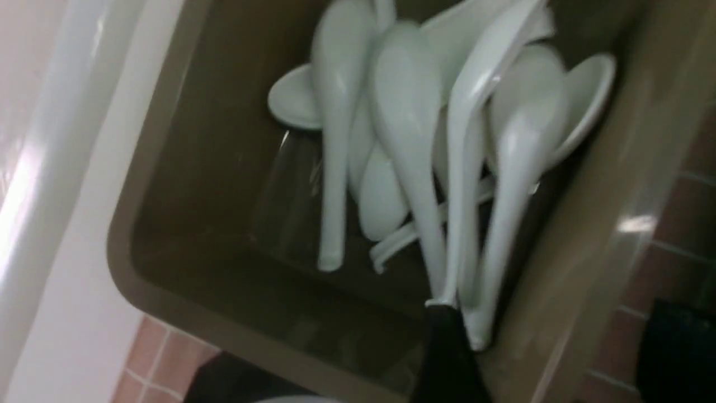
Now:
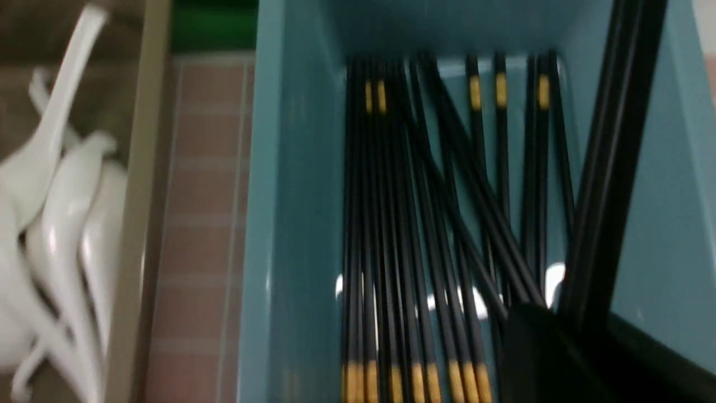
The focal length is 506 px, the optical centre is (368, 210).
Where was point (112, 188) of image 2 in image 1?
[559, 86]
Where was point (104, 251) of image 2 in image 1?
[530, 154]
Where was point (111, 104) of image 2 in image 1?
out of view
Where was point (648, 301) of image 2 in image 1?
out of view
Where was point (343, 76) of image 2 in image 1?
out of view
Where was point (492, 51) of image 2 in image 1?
out of view
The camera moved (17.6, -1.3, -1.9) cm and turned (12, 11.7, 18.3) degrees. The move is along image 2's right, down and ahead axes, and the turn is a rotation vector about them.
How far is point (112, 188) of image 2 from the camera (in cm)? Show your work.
Same point in image 1: (559, 86)
Lens distortion: small
Without the rotation = (559, 86) rotated by (-12, -11.7, -18.3) degrees = (417, 163)
Disparity in x = 417 - 112 = 305 px
Pixels from centre = 417 - 368 = 49 px
Depth = (focal length * move right - pixels from centre * move ahead) / disparity = (506 * 17.6 - 49 * (-1.9)) / 305 = (8905.6 - (-93.1)) / 305 = 8998.7 / 305 = 29.5 cm
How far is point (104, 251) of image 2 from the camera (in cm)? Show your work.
Same point in image 1: (530, 154)
Lens distortion: small
Without the rotation = (530, 154) rotated by (-12, -11.7, -18.3) degrees = (414, 229)
Disparity in x = 414 - 104 = 310 px
Pixels from centre = 414 - 368 = 46 px
Depth = (focal length * move right - pixels from centre * move ahead) / disparity = (506 * 17.6 - 46 * (-1.9)) / 310 = (8905.6 - (-87.4)) / 310 = 8993 / 310 = 29.0 cm
